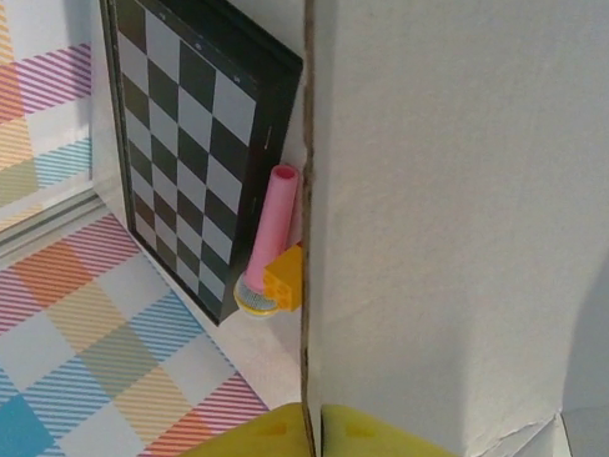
Pixel (209,241) appears at a camera distance of 48.4 centimeters.
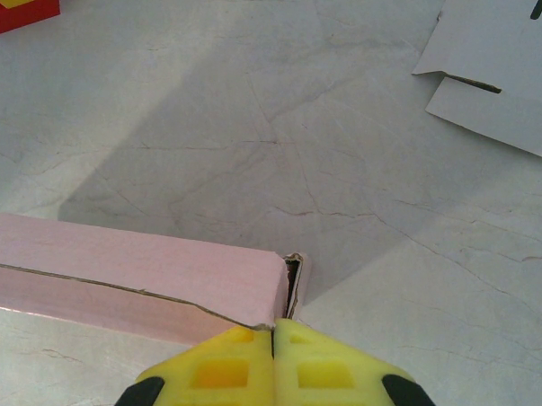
Pixel (481,204) appears at a camera distance of 22.1 centimeters.
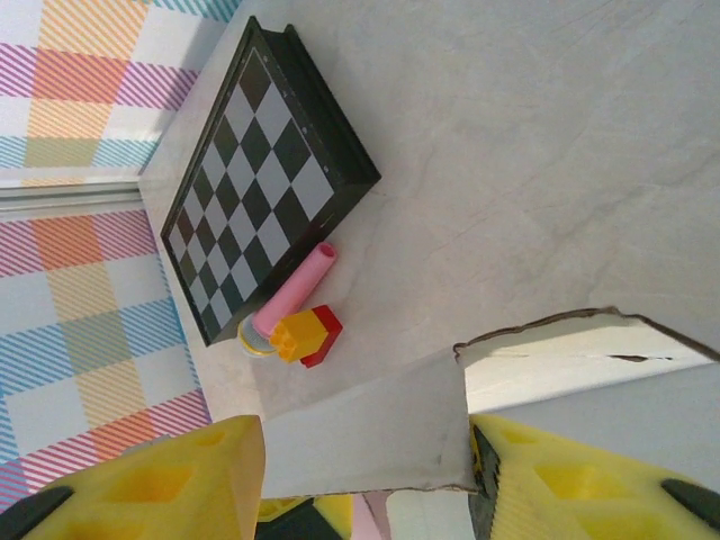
Pixel (386,340) appears at a camera distance of 39.7 centimeters.
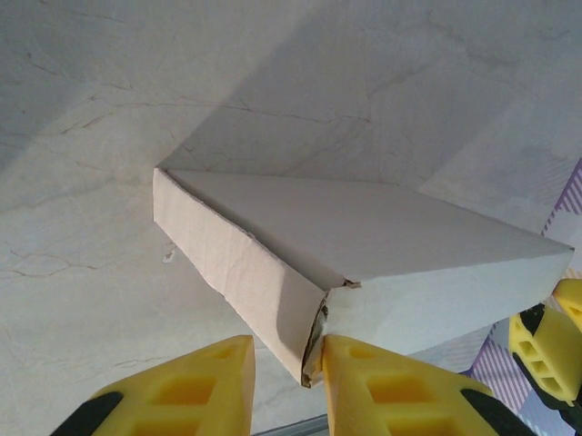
Pixel (226,292) appears at a camera distance of 12.1 centimeters.
